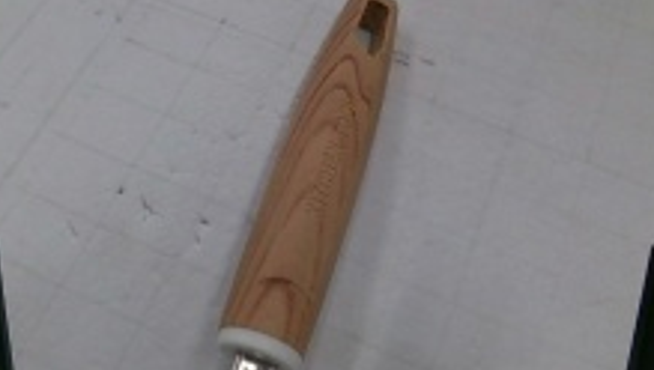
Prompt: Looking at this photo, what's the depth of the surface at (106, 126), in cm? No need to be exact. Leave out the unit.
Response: 19

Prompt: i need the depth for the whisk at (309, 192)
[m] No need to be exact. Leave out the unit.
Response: 0.16

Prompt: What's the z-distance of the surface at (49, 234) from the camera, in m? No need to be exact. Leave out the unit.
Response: 0.17

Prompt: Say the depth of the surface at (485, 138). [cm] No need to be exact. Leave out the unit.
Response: 20

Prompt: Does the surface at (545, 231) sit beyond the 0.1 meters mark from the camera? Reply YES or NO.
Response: YES

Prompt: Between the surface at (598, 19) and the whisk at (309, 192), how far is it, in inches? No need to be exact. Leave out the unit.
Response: 5

